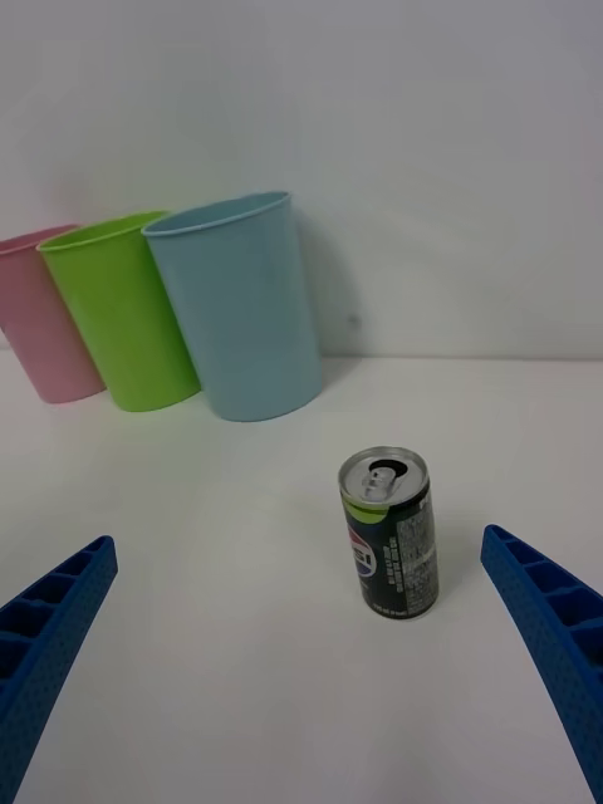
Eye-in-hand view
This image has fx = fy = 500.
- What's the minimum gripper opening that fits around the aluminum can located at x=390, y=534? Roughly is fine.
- I'd estimate 5 cm.
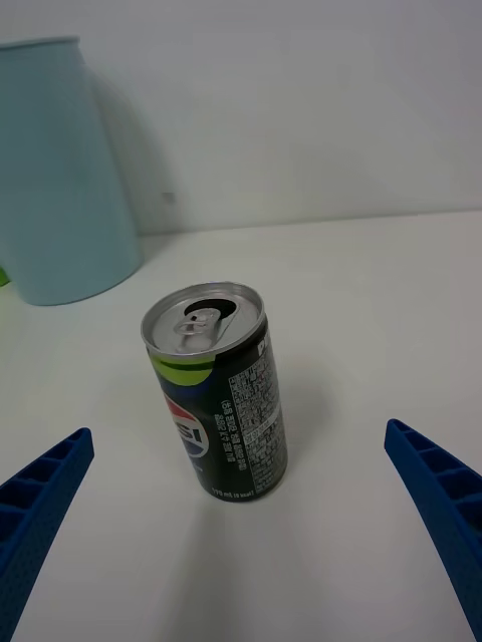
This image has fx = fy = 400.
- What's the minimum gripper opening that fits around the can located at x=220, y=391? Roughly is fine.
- I'd estimate 5 cm.
